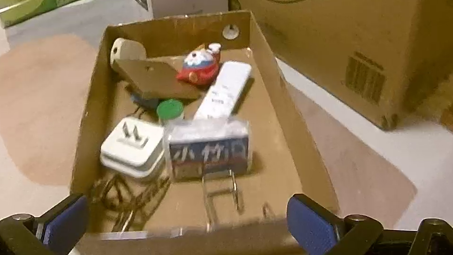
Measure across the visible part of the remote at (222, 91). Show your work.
Physical span: about 3.9 cm
Opposite edges: (211, 85), (238, 100)
Apparent span = sqrt((238 - 211)^2 + (100 - 85)^2) = 31 px
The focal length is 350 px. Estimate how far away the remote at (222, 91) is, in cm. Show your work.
Depth = focal length * physical span / apparent span = 350 * 3.9 / 31 = 44.0 cm
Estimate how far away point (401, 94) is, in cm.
34.6
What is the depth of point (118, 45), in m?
0.47
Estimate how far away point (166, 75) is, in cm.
46.4
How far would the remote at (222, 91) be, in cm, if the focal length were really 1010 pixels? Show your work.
Depth = focal length * physical span / apparent span = 1010 * 3.9 / 31 = 127.1 cm
